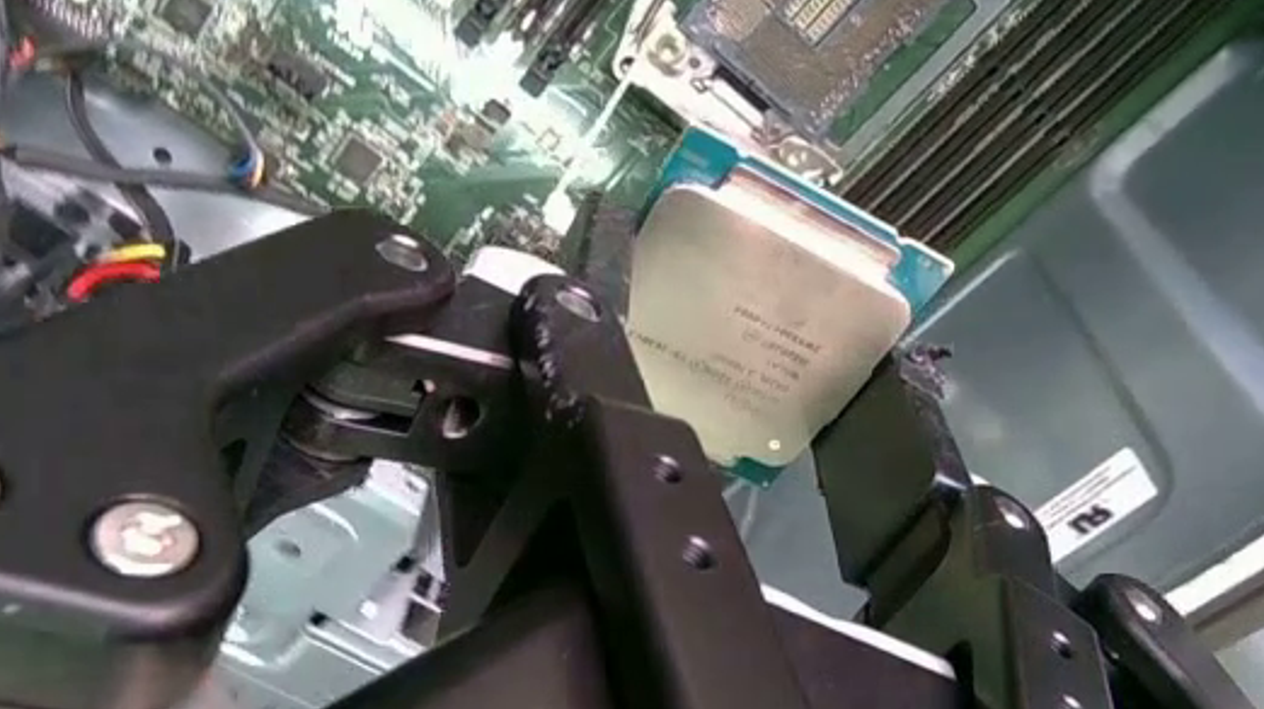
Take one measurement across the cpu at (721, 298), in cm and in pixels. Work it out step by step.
Actual size ≈ 4.2 cm
Edge pixels: (632, 249), (865, 379)
Size in the image = √((865 - 632)² + (379 - 249)²) = 267 px
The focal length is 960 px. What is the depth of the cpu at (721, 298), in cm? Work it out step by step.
Distance from the camera = focal length · actual size / size in the image = 960 · 4.2 / 267 = 15.1 cm
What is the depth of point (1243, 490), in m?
0.18
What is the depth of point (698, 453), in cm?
9.2
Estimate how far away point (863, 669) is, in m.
0.09
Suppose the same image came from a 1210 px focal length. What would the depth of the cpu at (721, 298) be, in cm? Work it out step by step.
Distance from the camera = focal length · actual size / size in the image = 1210 · 4.2 / 267 = 19.0 cm
